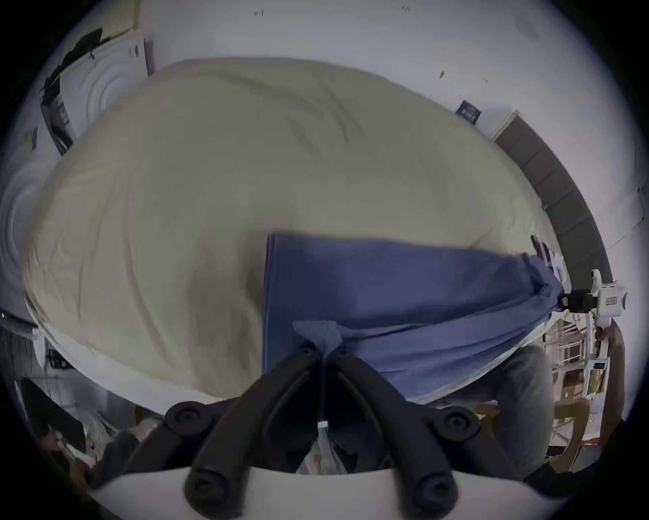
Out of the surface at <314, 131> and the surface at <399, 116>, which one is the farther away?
The surface at <399, 116>.
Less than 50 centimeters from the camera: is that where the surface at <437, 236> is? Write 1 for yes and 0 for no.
1
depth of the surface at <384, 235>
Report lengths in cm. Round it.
19 centimeters.
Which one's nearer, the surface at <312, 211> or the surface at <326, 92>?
The surface at <312, 211>.
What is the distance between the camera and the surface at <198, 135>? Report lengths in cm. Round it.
19 centimeters.
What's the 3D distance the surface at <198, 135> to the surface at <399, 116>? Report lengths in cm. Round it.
43 centimeters.
